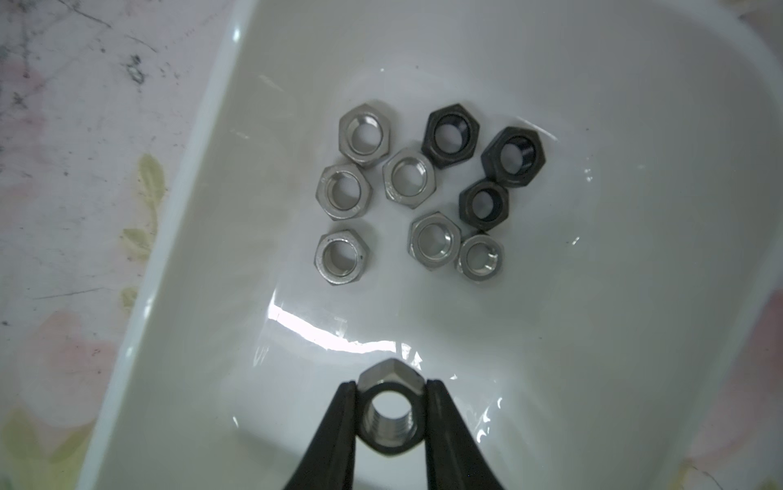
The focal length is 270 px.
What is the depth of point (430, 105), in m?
0.137
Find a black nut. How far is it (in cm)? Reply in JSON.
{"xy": [455, 116], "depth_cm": 12.7}
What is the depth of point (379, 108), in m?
0.138
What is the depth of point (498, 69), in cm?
13.5
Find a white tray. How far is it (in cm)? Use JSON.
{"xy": [251, 373], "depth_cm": 15.1}
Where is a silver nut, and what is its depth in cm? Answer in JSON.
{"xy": [363, 114], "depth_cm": 13.2}
